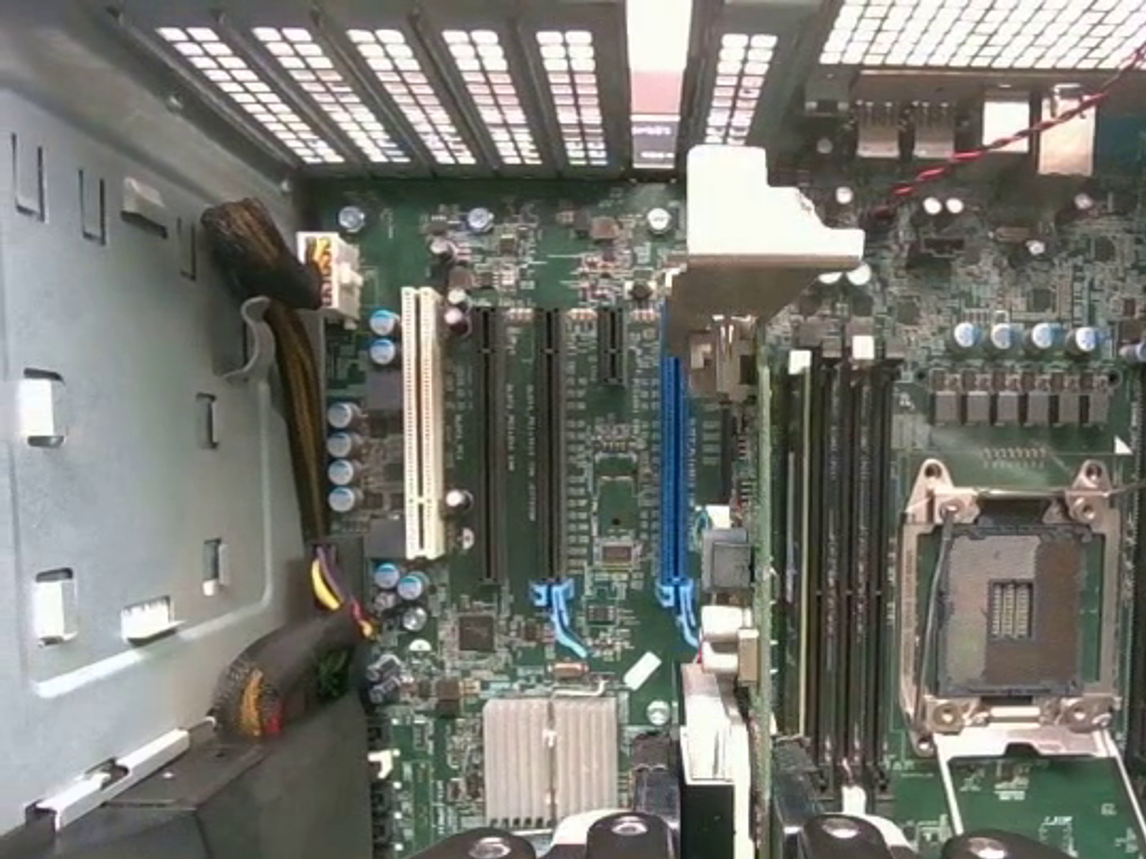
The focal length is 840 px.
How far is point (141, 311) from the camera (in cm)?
18.9
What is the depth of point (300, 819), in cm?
21.3
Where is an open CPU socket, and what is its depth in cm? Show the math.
Pixel: (1010, 607)
Edges: (1008, 490), (1008, 745)
Size in the image = 745 - 490 = 255 px
Real size: about 8.6 cm
Depth = focal length * real size / size in the image = 840 * 8.6 / 255 = 28.3 cm
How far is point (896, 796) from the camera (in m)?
0.289
